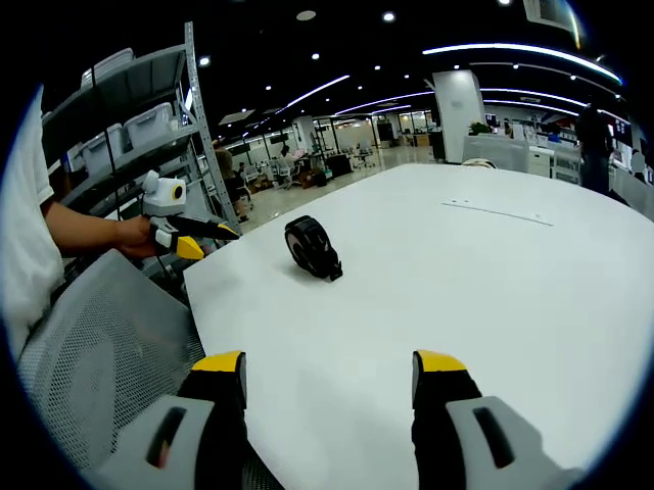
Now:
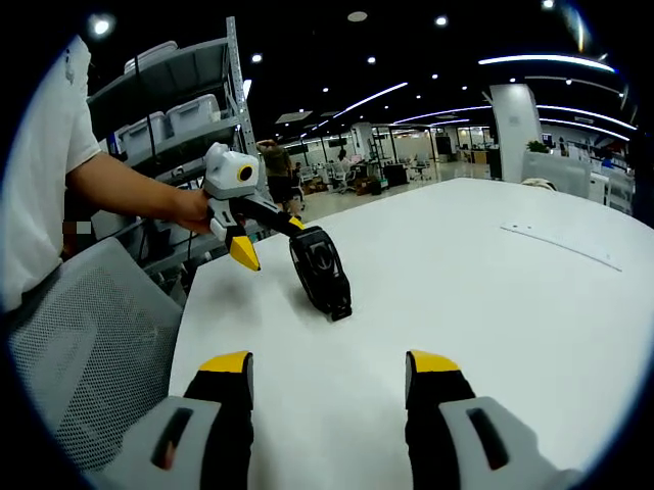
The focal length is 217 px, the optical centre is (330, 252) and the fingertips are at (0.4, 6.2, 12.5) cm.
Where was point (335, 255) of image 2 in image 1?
[325, 235]
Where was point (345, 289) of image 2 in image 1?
[335, 258]
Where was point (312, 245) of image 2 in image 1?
[309, 229]
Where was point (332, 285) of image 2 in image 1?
[325, 257]
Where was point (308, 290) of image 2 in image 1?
[307, 264]
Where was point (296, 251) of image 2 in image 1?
[296, 235]
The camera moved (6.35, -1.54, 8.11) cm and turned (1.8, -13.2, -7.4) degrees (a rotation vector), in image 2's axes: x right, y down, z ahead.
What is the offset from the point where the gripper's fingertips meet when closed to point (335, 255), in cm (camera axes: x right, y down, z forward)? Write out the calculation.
In image 1: (325, 235)
Lens distortion: small
Without the rotation = (325, 235) rotated by (-1.8, 13.2, 7.4) degrees = (377, 244)
Disparity in x = 377 − 335 = 42 px
Pixels from centre = 377 − 330 = 47 px
Depth = (focal length × move right − pixels from centre × move ahead) / disparity = (217 × 6.35 − 47 × 8.11) / 42 = (1377.95 − 381.17) / 42 = 996.78 / 42 = 23.7 cm
Right of the camera = (x − centre x) × depth / focal length = (335 − 330) × 23.7 / 217 = 0.5 cm
Down from the camera = (y − centre y) × depth / focal length = (255 − 252) × 23.7 / 217 = 0.3 cm
Offset = (right, down, depth) − fingertips = (0.5, 0.3, 23.7) − (0.4, 6.2, 12.5) = (0.1, -5.9, 11.2) cm
Would the fingertips close on that exact spot? no
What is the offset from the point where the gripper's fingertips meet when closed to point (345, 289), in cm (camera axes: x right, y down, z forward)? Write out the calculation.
In image 1: (335, 258)
Lens distortion: small
Without the rotation = (335, 258) rotated by (-1.8, 13.2, 7.4) degrees = (385, 269)
Disparity in x = 385 − 345 = 40 px
Pixels from centre = 385 − 330 = 55 px
Depth = (focal length × move right − pixels from centre × move ahead) / disparity = (217 × 6.35 − 55 × 8.11) / 40 = (1377.95 − 446.05) / 40 = 931.9 / 40 = 23.3 cm
Right of the camera = (x − centre x) × depth / focal length = (345 − 330) × 23.3 / 217 = 1.6 cm
Down from the camera = (y − centre y) × depth / focal length = (289 − 252) × 23.3 / 217 = 4.0 cm
Offset = (right, down, depth) − fingertips = (1.6, 4.0, 23.3) − (0.4, 6.2, 12.5) = (1.2, -2.2, 10.8) cm
Would the fingertips close on that exact spot? no
